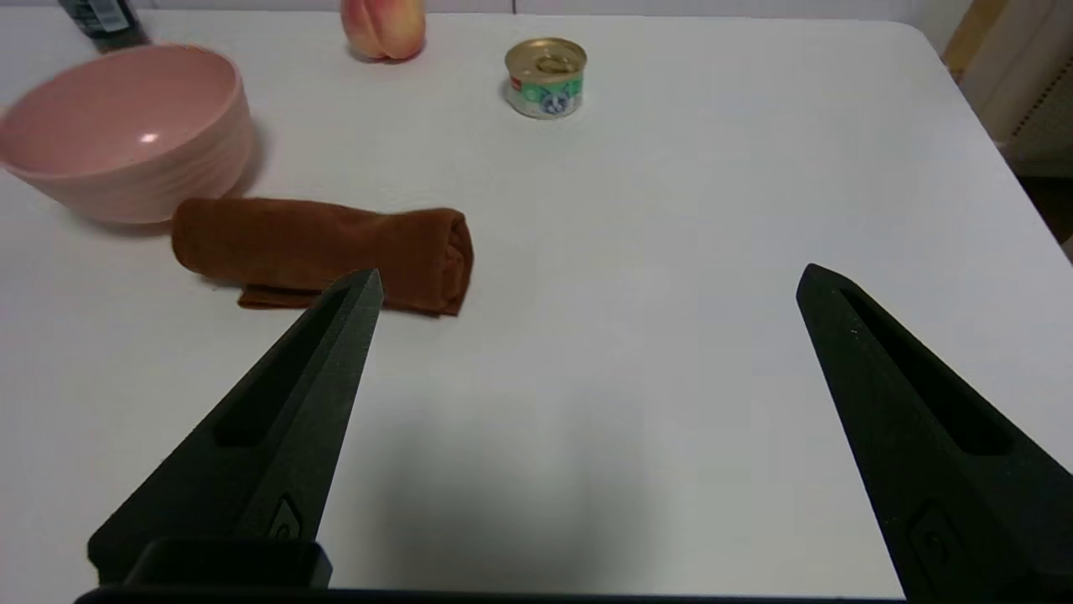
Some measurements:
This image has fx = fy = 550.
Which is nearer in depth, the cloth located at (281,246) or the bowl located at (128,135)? the cloth
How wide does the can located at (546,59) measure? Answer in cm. 5.9 centimeters
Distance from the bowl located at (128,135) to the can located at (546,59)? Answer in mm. 330 millimeters
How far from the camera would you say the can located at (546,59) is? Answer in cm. 45.2 centimeters
